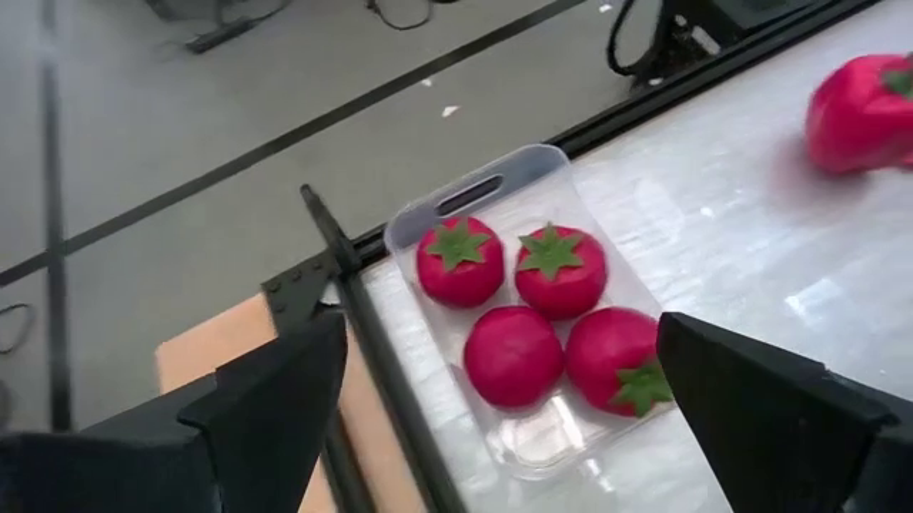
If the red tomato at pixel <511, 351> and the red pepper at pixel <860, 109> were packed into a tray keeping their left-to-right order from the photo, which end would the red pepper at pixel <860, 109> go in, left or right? Right
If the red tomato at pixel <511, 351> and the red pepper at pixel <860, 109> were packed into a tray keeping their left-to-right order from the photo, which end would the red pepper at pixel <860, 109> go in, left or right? Right
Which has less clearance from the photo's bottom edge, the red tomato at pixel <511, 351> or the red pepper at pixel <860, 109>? The red tomato
